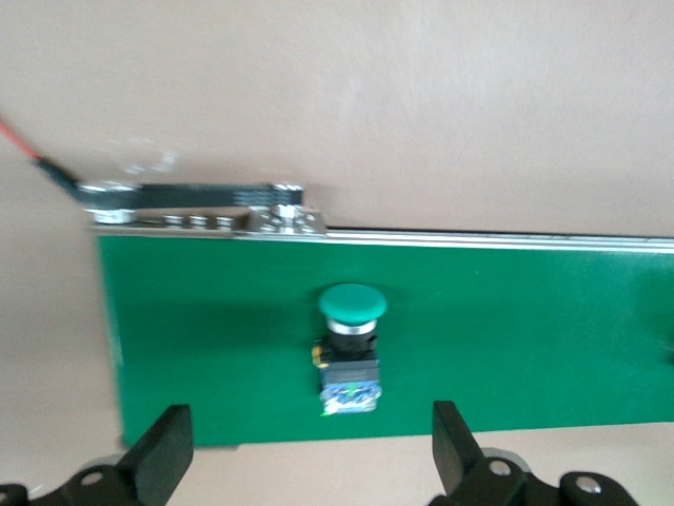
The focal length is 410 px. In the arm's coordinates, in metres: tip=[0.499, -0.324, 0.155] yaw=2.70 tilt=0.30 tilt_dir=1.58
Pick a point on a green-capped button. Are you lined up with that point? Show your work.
Green-capped button: at (350, 303)
Spot straight below the gripper: (302, 303)
Gap right in the picture ≈ 0.028 m
Gap up in the picture ≈ 0.003 m
Picture right, in the arm's axes = (cos(yaw), sin(yaw)) = (cos(2.70), sin(2.70)) = (-0.904, 0.427)
Picture up, in the arm's axes = (-sin(yaw), cos(yaw)) = (-0.427, -0.904)
Move = gap right * picture right + gap up * picture up = 0.028 * (-0.904, 0.427) + 0.003 * (-0.427, -0.904) = (-0.027, 0.009) m
Goal = tip + move = (0.499, -0.324) + (-0.027, 0.009) = (0.472, -0.315) m
Length of the move = sqrt((-0.027)^2 + 0.009^2) = 0.028 m
Lined up (within 0.02 m)? 0.028 >= 0.02, so no
